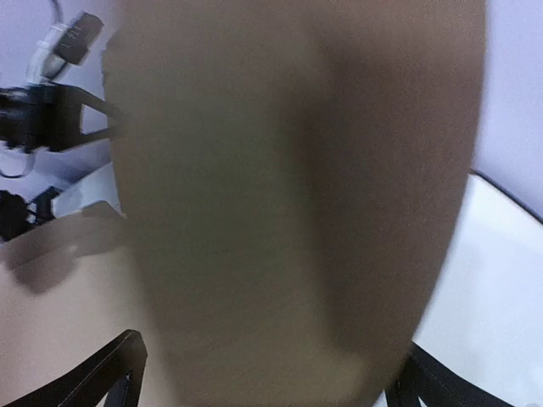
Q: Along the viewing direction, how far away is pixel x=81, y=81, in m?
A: 0.519
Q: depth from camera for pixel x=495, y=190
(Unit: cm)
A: 38.1
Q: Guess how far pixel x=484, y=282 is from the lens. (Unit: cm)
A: 29.6
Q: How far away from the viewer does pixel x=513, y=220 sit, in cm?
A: 33.9
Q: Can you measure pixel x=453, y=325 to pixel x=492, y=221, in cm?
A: 18.4
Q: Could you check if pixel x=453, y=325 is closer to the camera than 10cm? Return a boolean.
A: False
